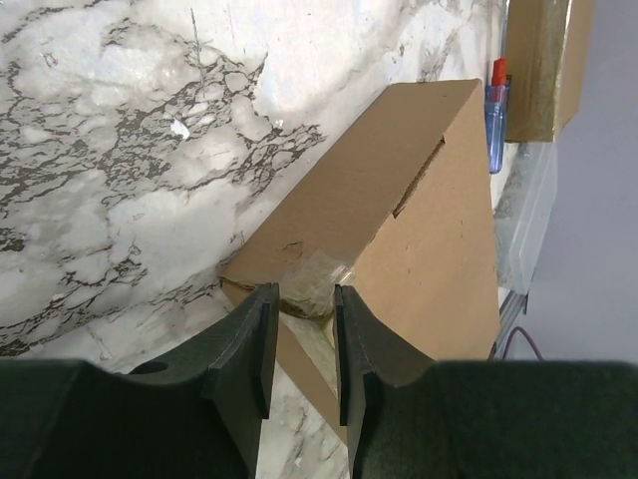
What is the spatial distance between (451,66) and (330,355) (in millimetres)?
289

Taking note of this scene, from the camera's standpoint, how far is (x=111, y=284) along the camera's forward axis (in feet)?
0.468

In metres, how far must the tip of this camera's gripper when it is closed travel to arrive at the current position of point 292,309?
0.009

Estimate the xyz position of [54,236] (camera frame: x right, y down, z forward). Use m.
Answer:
(-0.087, -0.003, 0.125)

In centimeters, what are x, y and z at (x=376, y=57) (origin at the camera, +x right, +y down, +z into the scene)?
(3.4, -11.9, 24.8)

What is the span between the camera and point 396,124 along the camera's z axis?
0.221 meters

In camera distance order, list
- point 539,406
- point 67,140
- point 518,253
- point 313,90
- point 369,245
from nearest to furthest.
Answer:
point 539,406, point 67,140, point 369,245, point 313,90, point 518,253

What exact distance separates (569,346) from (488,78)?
24.95 inches

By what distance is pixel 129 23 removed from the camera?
5.17 inches

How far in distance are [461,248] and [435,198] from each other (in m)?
0.065

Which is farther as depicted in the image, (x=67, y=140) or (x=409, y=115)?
(x=409, y=115)

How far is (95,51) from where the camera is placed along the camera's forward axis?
0.125 m

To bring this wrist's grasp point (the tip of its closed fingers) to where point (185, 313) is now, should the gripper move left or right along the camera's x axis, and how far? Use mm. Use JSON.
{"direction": "left", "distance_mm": 53}

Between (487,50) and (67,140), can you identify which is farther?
(487,50)

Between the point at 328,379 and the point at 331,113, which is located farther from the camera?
the point at 331,113

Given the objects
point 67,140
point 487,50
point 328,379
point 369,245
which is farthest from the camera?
point 487,50

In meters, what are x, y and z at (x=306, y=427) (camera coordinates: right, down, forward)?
(-0.011, 0.123, 0.262)

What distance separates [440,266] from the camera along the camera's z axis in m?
0.229

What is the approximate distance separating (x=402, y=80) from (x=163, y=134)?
190mm

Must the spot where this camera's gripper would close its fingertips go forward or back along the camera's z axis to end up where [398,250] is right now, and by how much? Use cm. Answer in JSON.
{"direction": "forward", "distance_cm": 3.4}

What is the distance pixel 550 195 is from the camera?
597 millimetres

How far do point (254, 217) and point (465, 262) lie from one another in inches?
5.95

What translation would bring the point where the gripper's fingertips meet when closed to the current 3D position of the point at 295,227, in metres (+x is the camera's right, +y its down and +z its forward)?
(-0.006, -0.027, 0.035)

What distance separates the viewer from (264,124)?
0.610 feet

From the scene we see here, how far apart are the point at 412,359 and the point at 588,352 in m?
0.891

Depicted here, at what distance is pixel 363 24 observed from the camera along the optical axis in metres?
0.231

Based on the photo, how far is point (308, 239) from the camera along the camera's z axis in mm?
174
